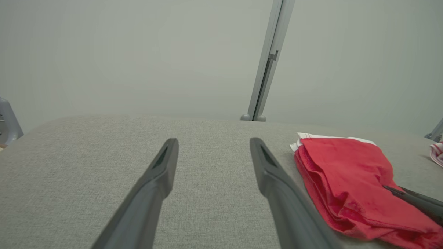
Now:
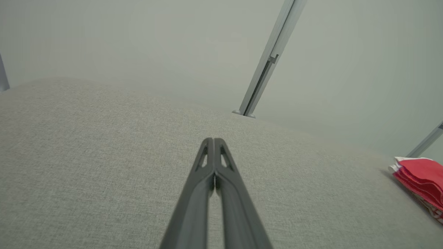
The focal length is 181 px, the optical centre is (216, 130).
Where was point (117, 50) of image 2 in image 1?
[117, 77]
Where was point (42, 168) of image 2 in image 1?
[55, 225]
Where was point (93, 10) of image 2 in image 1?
[87, 44]
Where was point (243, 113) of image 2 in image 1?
[252, 116]
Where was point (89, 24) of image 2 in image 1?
[86, 58]
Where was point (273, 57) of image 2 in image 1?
[273, 54]
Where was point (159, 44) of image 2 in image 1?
[157, 63]
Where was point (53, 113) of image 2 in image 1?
[60, 160]
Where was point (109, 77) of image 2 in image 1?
[114, 105]
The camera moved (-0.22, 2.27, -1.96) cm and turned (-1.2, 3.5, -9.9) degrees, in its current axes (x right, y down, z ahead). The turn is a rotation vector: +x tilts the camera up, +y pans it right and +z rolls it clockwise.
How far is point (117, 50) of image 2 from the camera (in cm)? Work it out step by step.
Same point in image 1: (117, 77)
Lens distortion: small
Without the rotation = (117, 77) rotated by (1.2, -3.5, 9.9) degrees = (113, 53)
Parallax in x = 113 - 117 = -4 px, too small to triangulate
Depth by eye ~ 66.6 cm
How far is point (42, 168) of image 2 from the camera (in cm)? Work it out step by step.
Same point in image 1: (55, 225)
Lens distortion: too large to triangulate
Depth by eye ~ 18.9 cm
